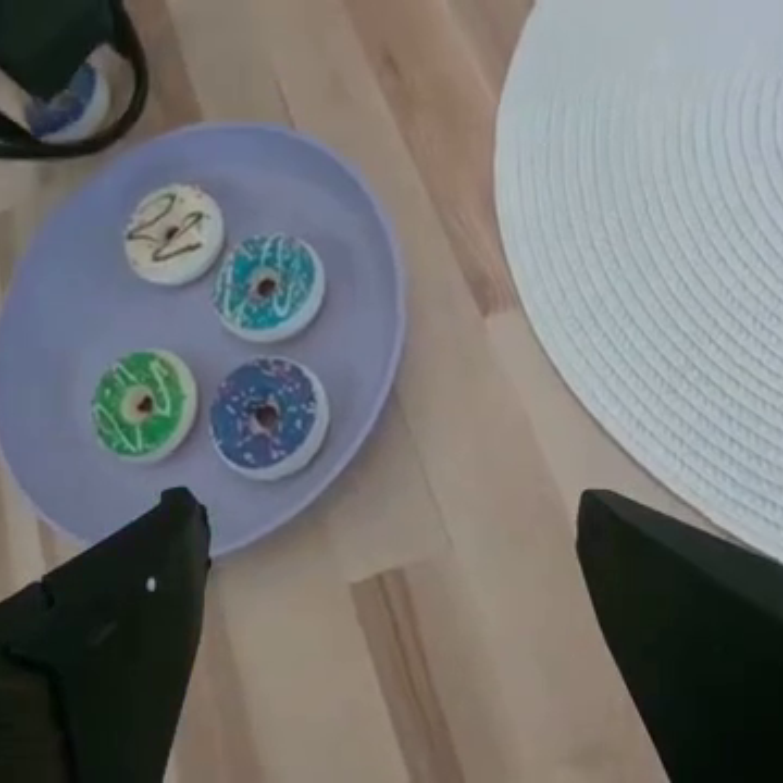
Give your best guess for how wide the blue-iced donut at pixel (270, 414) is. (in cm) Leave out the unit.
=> 4.9
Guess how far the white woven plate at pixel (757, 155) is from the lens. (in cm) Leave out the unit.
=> 26.6
